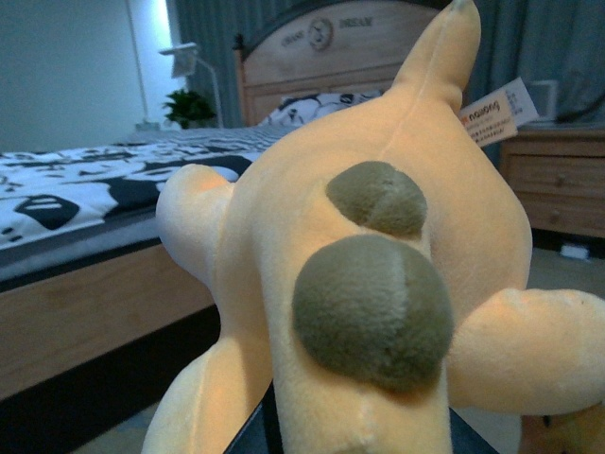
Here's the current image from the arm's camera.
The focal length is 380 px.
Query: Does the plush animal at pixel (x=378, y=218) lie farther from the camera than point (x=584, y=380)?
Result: No.
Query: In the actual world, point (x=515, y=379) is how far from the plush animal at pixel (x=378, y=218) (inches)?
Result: About 3.0 in, straight-line.
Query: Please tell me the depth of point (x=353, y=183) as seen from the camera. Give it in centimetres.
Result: Estimated at 7.0 cm.
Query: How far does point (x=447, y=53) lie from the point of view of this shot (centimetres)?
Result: Point (x=447, y=53) sits about 15.8 cm away.
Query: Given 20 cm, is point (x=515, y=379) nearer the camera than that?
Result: Yes.
